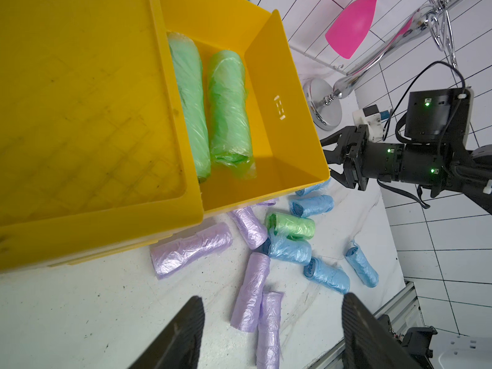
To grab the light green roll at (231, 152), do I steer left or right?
left
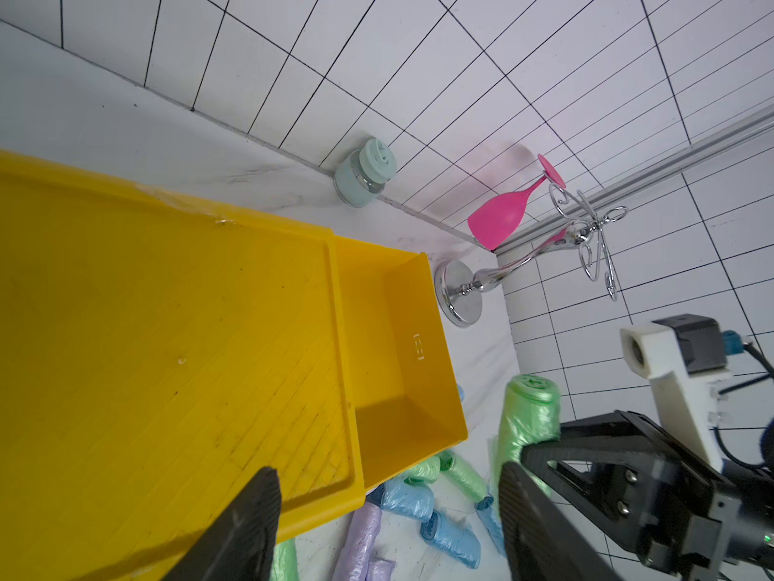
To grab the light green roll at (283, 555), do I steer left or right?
left
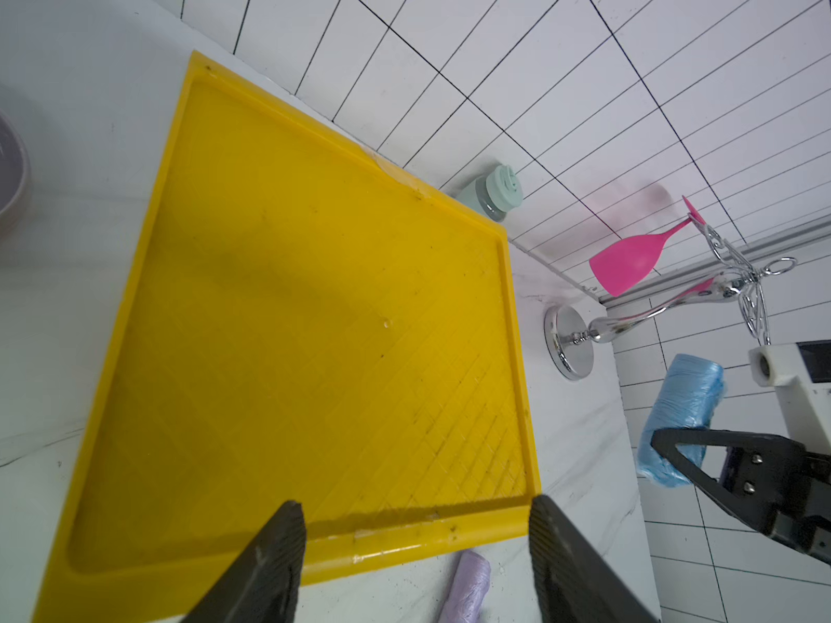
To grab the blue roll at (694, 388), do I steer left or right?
right
